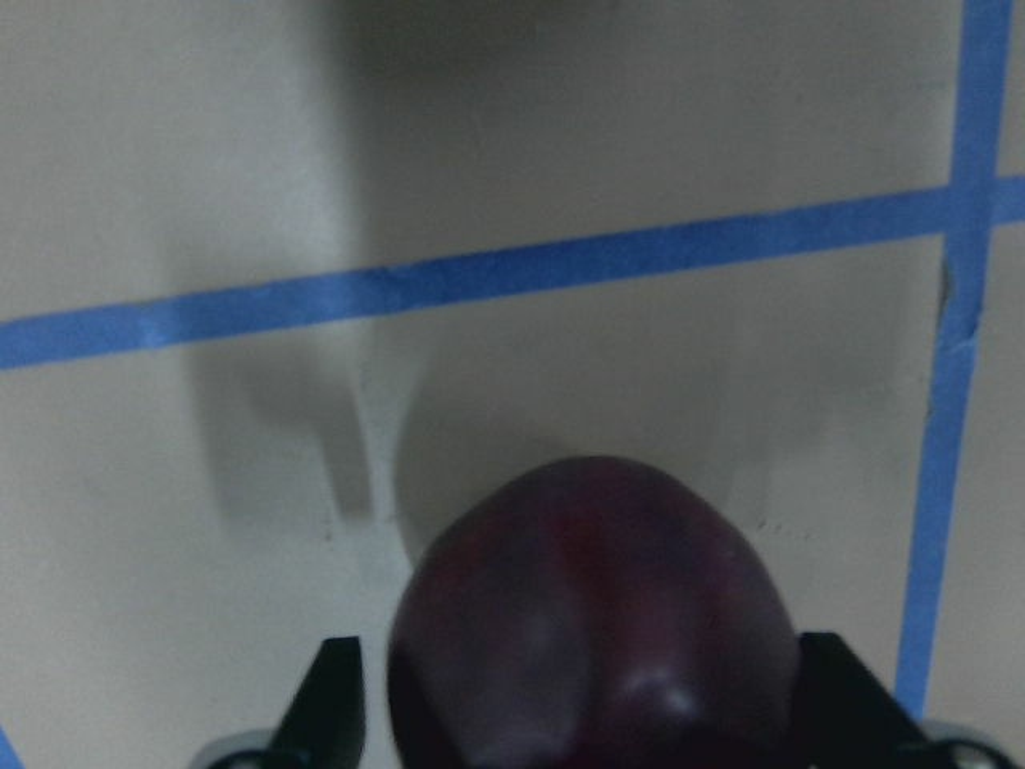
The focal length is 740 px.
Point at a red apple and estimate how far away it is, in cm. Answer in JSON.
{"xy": [588, 620], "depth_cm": 12.0}
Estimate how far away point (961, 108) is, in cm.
14.3
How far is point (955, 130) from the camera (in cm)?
14.5
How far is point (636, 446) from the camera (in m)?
0.165
